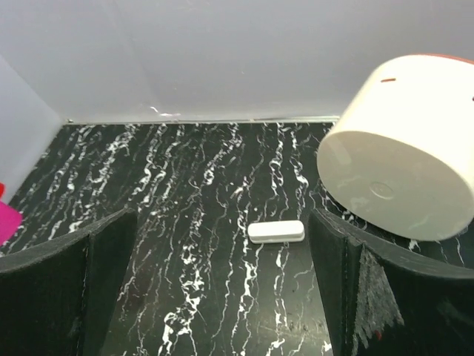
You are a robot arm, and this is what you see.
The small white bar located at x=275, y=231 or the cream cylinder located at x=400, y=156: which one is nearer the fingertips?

the cream cylinder

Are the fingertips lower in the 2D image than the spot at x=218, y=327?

no

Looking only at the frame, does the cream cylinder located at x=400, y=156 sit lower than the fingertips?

no

